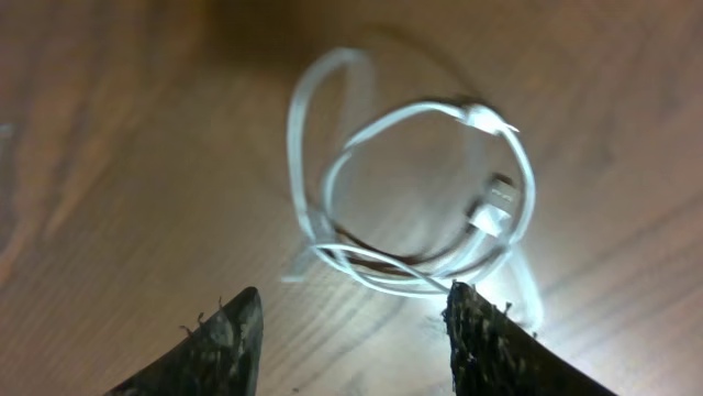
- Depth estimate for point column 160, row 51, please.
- 15.8 cm
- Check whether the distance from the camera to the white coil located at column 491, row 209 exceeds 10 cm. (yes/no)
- yes
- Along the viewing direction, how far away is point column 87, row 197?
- 17.8 cm
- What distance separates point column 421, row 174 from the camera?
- 17.7 cm
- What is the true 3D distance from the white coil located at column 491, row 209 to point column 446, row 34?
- 8.8 cm
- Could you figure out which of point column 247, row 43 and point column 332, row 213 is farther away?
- point column 332, row 213
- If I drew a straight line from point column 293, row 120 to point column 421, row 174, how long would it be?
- 6.7 cm
